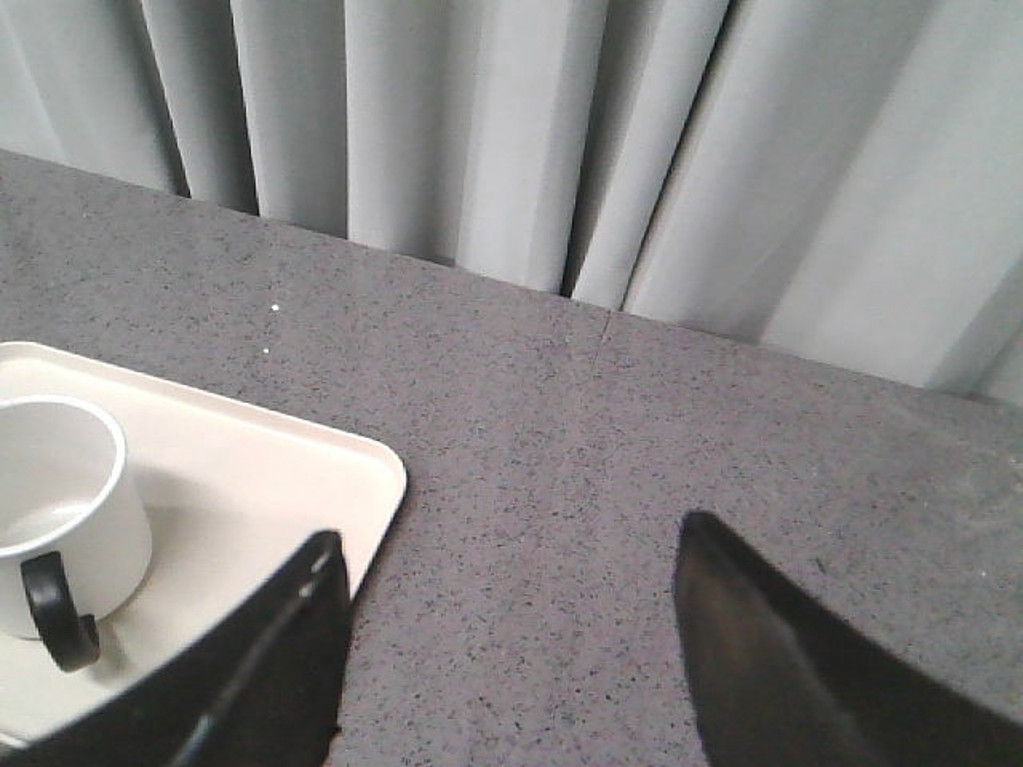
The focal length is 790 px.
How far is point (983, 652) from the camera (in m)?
0.446
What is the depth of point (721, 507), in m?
0.503
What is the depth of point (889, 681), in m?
0.071
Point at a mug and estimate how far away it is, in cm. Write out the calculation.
Pixel: (75, 539)
Edge pixels: (75, 398), (75, 668)
Size in pixels = 668 - 398 = 270 px
Actual size ≈ 12.9 cm
Distance = focal length · actual size / size in pixels = 790 · 12.9 / 270 = 37.7 cm
